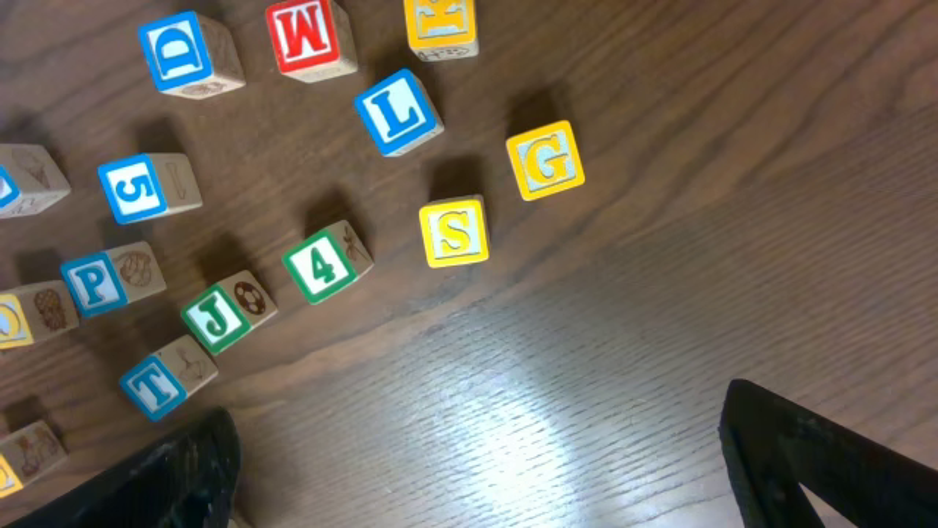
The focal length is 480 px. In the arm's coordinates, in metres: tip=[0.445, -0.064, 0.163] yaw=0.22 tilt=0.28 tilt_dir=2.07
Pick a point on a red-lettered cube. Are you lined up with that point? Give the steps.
Red-lettered cube: pixel (317, 65)
Spot straight below the gripper: (490, 275)
Offset right in the picture ≈ -0.079 m
Offset up in the picture ≈ 0.104 m
Picture right, in the arm's axes = (cos(yaw), sin(yaw)) = (cos(0.22), sin(0.22)) = (0.976, 0.218)
Picture up, in the arm's axes = (-sin(yaw), cos(yaw)) = (-0.218, 0.976)
Move = offset right * picture right + offset up * picture up = -0.079 * (0.976, 0.218) + 0.104 * (-0.218, 0.976) = (-0.100, 0.084) m
Goal = tip + move = (0.445, -0.064) + (-0.100, 0.084) = (0.345, 0.020) m
Length of the move = sqrt((-0.100)^2 + 0.084^2) = 0.131 m
Lined up (within 0.02 m)? 0.131 >= 0.02, so no
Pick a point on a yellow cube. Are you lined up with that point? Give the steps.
Yellow cube: pixel (543, 148)
Spot straight below the gripper: (490, 275)
Offset right in the picture ≈ 0.024 m
Offset up in the picture ≈ 0.066 m
Picture right, in the arm's axes = (cos(yaw), sin(yaw)) = (cos(0.22), sin(0.22)) = (0.976, 0.218)
Picture up, in the arm's axes = (-sin(yaw), cos(yaw)) = (-0.218, 0.976)
Move = offset right * picture right + offset up * picture up = 0.024 * (0.976, 0.218) + 0.066 * (-0.218, 0.976) = (0.009, 0.070) m
Goal = tip + move = (0.445, -0.064) + (0.009, 0.070) = (0.454, 0.006) m
Length of the move = sqrt(0.009^2 + 0.070^2) = 0.071 m
Lined up (within 0.02 m)? 0.071 >= 0.02, so no
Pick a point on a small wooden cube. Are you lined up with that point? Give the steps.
Small wooden cube: pixel (34, 184)
Spot straight below the gripper: (490, 275)
Offset right in the picture ≈ -0.242 m
Offset up in the picture ≈ 0.050 m
Picture right, in the arm's axes = (cos(yaw), sin(yaw)) = (cos(0.22), sin(0.22)) = (0.976, 0.218)
Picture up, in the arm's axes = (-sin(yaw), cos(yaw)) = (-0.218, 0.976)
Move = offset right * picture right + offset up * picture up = -0.242 * (0.976, 0.218) + 0.050 * (-0.218, 0.976) = (-0.247, -0.004) m
Goal = tip + move = (0.445, -0.064) + (-0.247, -0.004) = (0.198, -0.068) m
Length of the move = sqrt((-0.247)^2 + (-0.004)^2) = 0.247 m
Lined up (within 0.02 m)? 0.247 >= 0.02, so no
